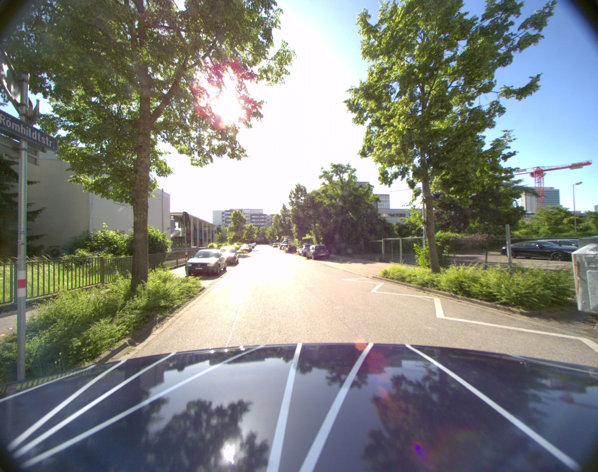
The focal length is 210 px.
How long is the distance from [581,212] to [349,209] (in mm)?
47093

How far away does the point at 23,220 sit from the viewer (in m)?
10.8

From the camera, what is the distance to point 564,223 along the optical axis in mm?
41984

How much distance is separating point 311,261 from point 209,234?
41967 millimetres

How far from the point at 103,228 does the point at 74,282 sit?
20.0 feet

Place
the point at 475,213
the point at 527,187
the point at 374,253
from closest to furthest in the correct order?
the point at 374,253 < the point at 475,213 < the point at 527,187

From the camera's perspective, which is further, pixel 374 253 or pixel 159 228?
pixel 374 253

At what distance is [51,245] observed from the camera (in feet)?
44.0

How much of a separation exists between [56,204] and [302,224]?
23792 mm

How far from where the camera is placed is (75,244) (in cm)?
1227

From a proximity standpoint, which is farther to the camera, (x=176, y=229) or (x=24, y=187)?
(x=176, y=229)

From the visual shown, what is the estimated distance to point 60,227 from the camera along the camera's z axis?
13.5m

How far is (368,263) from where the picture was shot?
1594 centimetres

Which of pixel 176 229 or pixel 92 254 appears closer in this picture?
pixel 92 254

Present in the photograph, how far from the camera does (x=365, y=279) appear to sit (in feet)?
33.3

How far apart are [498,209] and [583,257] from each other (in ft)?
119

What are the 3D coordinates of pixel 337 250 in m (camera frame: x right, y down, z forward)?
(4.61, 1.51, 26.21)

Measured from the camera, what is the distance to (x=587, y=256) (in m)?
3.49

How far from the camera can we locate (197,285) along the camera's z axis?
7821 millimetres

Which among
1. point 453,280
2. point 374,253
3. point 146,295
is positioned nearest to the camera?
point 146,295

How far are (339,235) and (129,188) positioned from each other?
77.9 feet

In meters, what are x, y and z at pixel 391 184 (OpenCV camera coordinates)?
(4.09, -2.39, 9.38)

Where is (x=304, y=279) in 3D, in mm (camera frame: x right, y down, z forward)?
(239, 2035, 10469)
